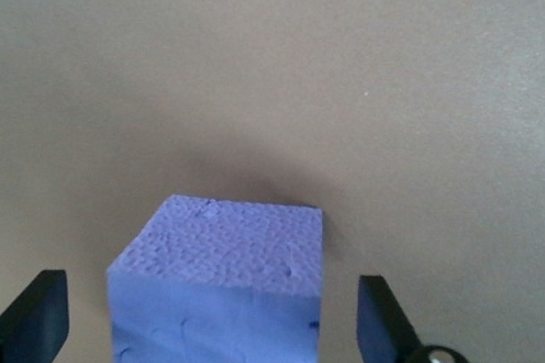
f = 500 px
> Measure the gap from the fingertips to the purple block at (219, 310).
3.9 cm.
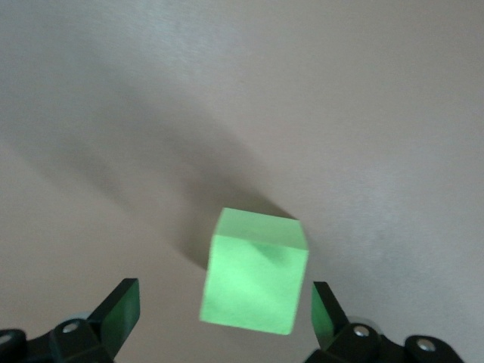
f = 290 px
> Measure the gap from the fingertips to the green block at (252, 272).
2.0 cm.
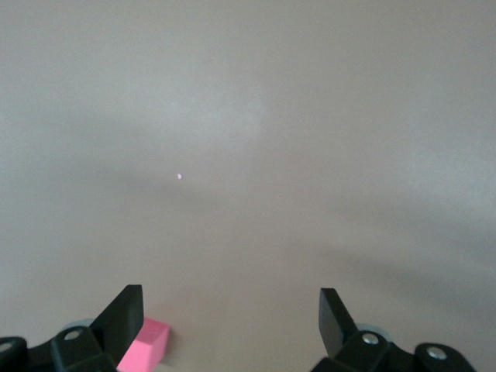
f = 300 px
> Measure the gap from the fingertips to the red block at (147, 344).
36.1 cm.
